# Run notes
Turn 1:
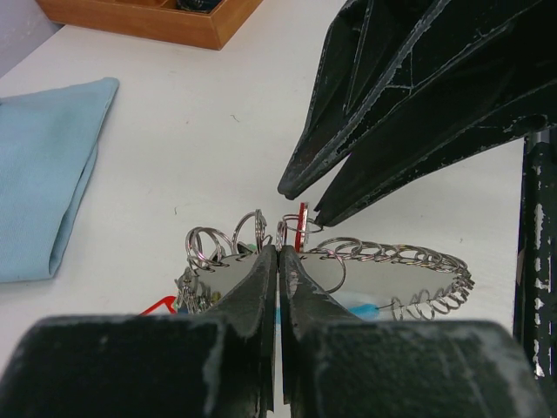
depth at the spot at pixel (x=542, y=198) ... 30.4 centimeters.
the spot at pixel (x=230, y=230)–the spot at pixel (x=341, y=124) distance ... 21.9 centimeters.
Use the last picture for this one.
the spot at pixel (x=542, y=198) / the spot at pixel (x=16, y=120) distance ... 54.9 centimeters.
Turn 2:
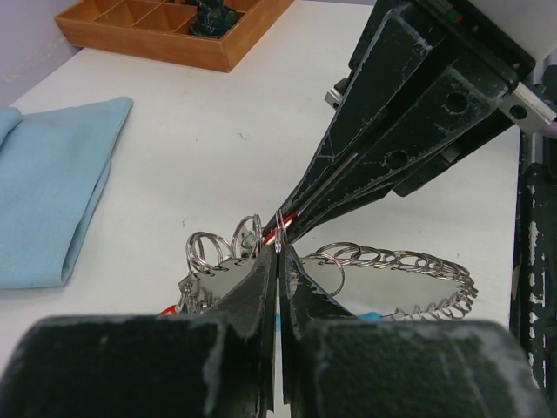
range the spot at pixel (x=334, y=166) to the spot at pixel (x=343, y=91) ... 6.5 centimeters.
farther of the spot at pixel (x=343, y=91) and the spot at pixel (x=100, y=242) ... The spot at pixel (x=100, y=242).
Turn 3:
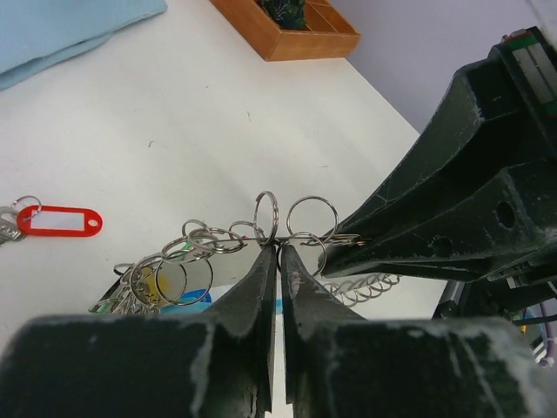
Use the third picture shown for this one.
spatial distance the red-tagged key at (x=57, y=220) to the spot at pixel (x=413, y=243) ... 22.1 centimeters.
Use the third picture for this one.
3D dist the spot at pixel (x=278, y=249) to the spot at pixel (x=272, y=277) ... 3.2 centimeters.
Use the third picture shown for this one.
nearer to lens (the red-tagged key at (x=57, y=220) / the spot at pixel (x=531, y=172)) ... The spot at pixel (x=531, y=172).
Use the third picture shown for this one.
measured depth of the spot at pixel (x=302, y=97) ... 49.6 centimeters.
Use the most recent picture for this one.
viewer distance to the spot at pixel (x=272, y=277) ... 11.4 centimeters.
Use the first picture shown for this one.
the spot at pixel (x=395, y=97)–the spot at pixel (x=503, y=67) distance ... 3.5 centimeters.
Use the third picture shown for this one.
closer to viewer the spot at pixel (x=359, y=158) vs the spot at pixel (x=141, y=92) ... The spot at pixel (x=141, y=92).
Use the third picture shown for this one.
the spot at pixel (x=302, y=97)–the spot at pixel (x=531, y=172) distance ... 43.8 centimeters.
